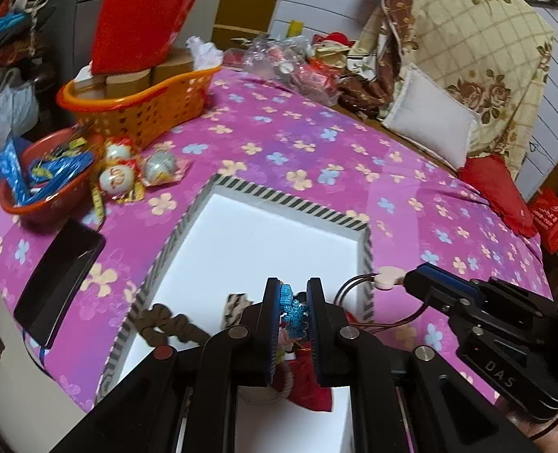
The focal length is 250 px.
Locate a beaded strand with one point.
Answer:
(390, 278)

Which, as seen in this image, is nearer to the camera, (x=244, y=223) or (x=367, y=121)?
(x=244, y=223)

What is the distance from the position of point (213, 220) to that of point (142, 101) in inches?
8.07

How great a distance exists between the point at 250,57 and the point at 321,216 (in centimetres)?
68.6

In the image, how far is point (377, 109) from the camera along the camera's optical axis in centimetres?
82.4

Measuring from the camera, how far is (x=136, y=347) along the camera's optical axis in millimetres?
185

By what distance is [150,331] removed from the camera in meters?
0.19

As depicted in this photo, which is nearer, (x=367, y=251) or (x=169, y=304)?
(x=169, y=304)

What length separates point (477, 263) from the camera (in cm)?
39.4

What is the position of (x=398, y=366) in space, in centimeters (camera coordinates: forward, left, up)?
(6.2, -3.7, -4.5)

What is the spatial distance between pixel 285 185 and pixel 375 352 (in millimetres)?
337

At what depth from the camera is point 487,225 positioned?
52.2 cm

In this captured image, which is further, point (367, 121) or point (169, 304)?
point (367, 121)

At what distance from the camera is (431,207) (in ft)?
1.56

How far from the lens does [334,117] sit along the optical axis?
662 mm

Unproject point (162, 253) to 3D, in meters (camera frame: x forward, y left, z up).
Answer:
(0.226, 0.117, -0.027)

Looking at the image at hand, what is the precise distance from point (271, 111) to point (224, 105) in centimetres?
12.0

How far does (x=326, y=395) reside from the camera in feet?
0.59
